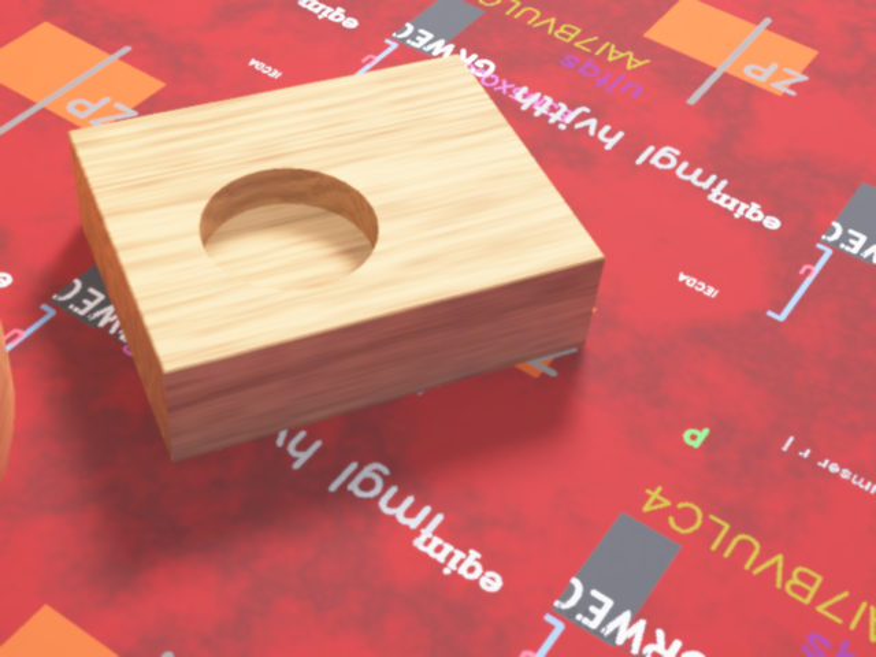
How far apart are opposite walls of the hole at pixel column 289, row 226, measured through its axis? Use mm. 44 mm.
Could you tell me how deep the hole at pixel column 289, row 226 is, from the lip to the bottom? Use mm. 12 mm.
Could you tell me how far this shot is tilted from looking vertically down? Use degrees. 43°.
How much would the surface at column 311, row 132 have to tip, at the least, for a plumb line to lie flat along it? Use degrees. 90°.
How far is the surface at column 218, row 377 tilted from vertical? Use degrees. 0°.
